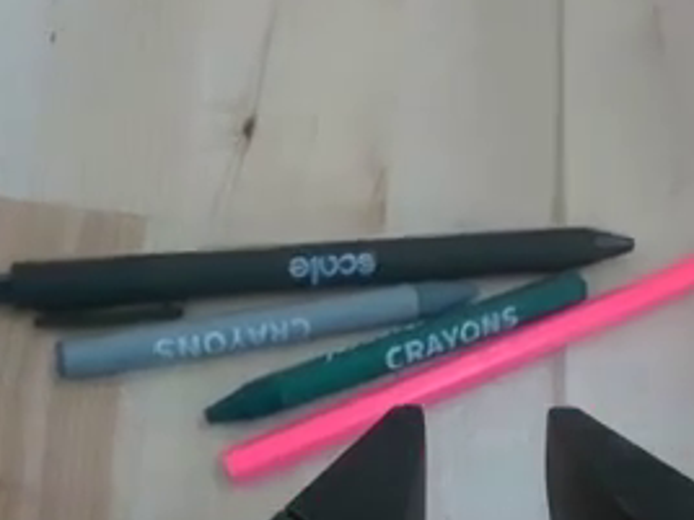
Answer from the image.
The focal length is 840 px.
<question>Tell me which of the point at <66, 174> and the point at <529, 34> is more distant from the lens.</question>
<answer>That would be the point at <529, 34>.</answer>
<question>Find the depth of the point at <394, 241>.</question>
<answer>I'd say 186 millimeters.</answer>
<question>dist the point at <394, 241> to the point at <529, 34>?</question>
<answer>Somewhere around 74 millimeters.</answer>
<question>Give the 3D distance separating the point at <350, 270> and the point at <532, 319>.</question>
<answer>It comes to 43 millimeters.</answer>
